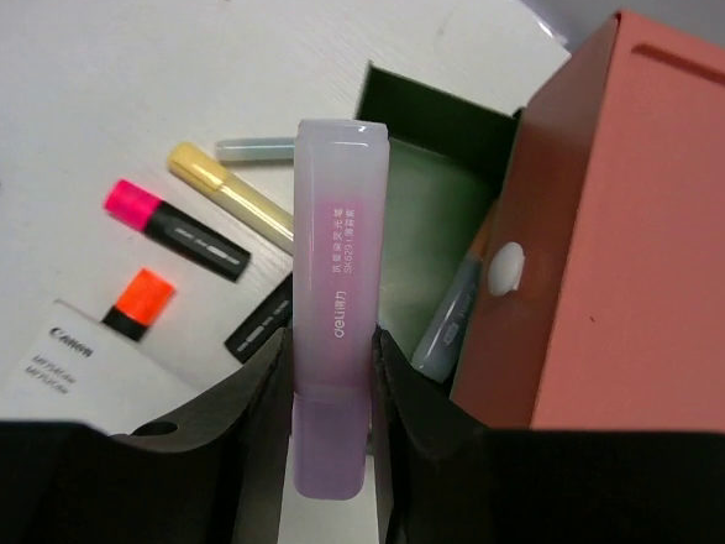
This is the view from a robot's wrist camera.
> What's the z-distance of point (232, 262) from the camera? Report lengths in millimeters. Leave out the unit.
342
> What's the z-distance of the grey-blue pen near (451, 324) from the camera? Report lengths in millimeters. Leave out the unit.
274
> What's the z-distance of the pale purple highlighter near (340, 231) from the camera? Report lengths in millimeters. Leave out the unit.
127
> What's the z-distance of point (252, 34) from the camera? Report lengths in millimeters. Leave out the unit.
379
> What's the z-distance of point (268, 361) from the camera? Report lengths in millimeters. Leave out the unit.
112
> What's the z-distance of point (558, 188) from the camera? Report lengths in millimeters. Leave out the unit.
172
